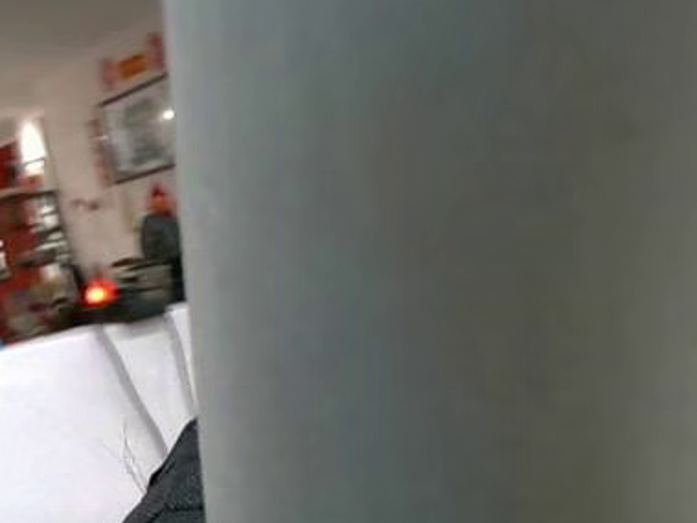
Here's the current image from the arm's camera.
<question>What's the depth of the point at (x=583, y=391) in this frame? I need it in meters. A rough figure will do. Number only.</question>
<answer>0.05</answer>
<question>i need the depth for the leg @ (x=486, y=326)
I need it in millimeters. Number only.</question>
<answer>50</answer>
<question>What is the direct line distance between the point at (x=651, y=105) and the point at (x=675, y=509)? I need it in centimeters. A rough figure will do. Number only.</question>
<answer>3</answer>
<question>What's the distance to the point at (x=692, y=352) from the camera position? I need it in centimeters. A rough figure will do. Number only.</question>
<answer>5</answer>
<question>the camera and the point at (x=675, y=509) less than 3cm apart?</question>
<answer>no</answer>
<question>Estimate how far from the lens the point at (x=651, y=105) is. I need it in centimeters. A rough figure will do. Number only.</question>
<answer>5</answer>
